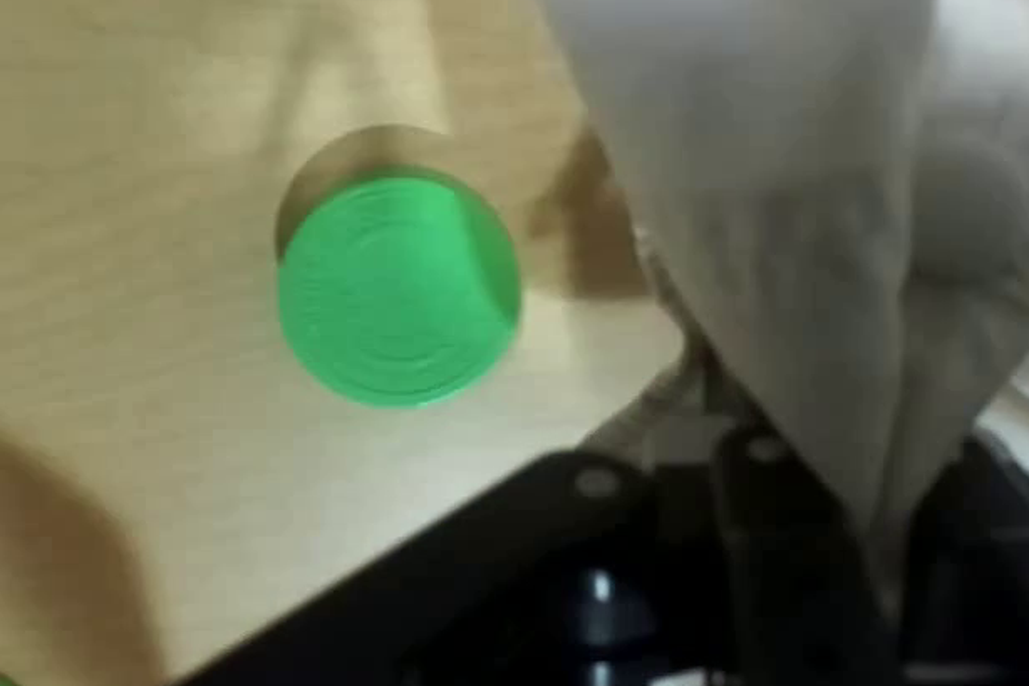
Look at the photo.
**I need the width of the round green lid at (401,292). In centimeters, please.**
6.8

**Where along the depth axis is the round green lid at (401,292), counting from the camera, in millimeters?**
349

